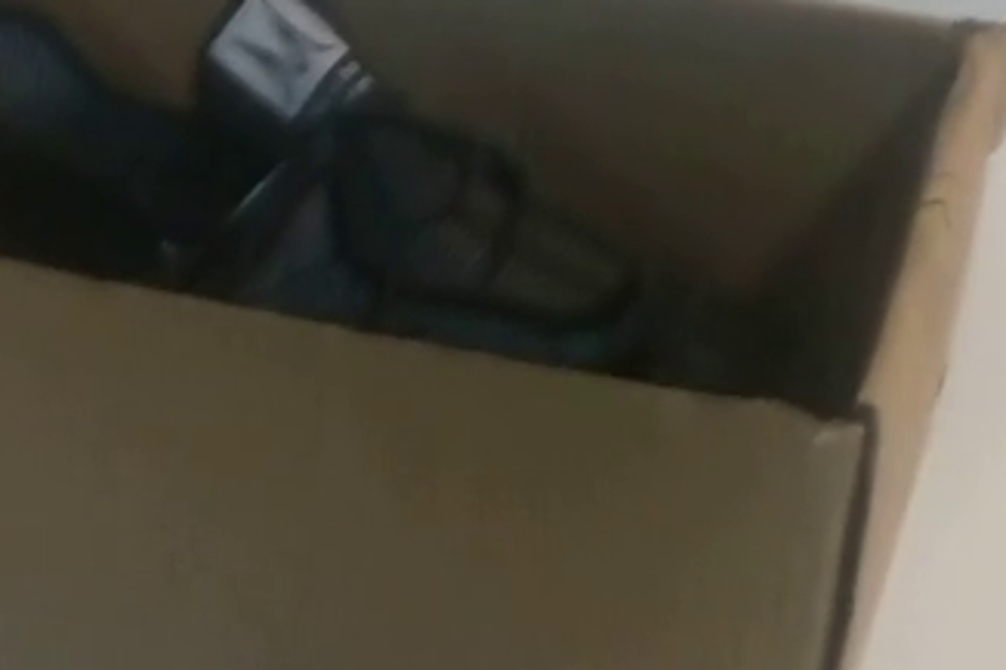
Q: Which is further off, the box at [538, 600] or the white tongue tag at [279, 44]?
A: white tongue tag
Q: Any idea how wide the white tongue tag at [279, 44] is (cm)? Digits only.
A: 3.4
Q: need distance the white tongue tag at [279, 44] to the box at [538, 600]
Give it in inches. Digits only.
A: 7.4
